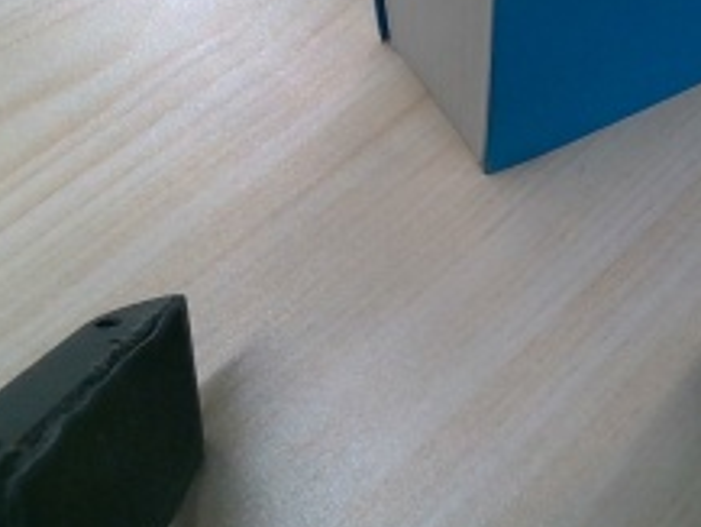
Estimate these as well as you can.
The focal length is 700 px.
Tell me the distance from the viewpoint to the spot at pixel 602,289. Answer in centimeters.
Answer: Along the camera's viewing axis, the spot at pixel 602,289 is 11.1 cm out.
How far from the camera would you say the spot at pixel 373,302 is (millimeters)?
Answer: From where the picture was taken, the spot at pixel 373,302 is about 114 mm away.
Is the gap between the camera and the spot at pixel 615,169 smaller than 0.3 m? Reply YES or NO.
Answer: YES
